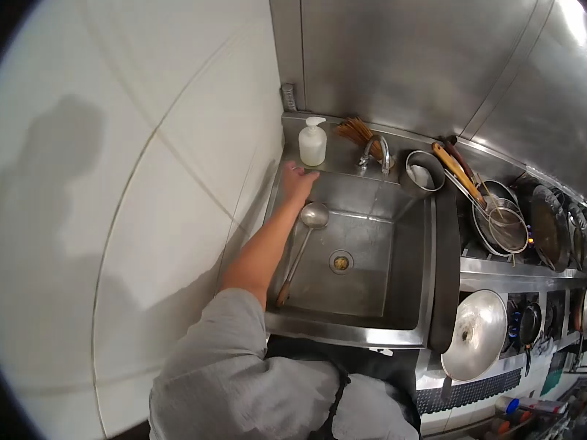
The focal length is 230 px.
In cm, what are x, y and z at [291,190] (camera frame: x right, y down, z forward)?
(-0.6, -7.4, 55.9)

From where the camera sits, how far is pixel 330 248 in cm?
104.8

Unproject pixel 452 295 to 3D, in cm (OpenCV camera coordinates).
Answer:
(44.6, 22.1, 49.8)

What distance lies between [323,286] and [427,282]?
1.551ft

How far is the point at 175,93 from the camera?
0.218 meters

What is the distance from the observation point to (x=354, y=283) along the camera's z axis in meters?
0.979

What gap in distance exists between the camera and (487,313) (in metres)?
0.533

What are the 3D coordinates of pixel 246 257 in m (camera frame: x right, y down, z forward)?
(-0.089, 0.072, 0.419)

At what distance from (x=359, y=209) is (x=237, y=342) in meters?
0.963

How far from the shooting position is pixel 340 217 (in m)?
1.088

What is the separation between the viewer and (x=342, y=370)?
0.251 meters

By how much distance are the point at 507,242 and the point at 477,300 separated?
0.229 m

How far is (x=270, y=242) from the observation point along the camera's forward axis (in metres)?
0.476

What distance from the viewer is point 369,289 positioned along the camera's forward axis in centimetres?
96.0

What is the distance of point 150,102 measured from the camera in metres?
0.187

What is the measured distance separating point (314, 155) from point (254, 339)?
23.82 inches
